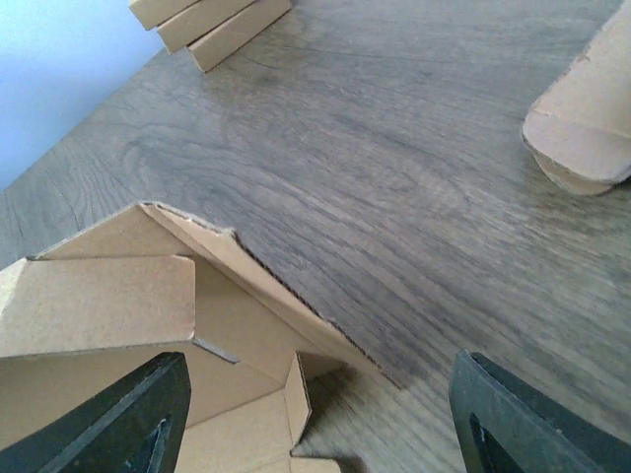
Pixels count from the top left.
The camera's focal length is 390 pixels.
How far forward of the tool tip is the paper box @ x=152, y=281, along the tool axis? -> 1.1 centimeters
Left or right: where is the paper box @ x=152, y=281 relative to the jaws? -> left
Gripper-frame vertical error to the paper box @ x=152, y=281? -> up by 2.0 centimeters
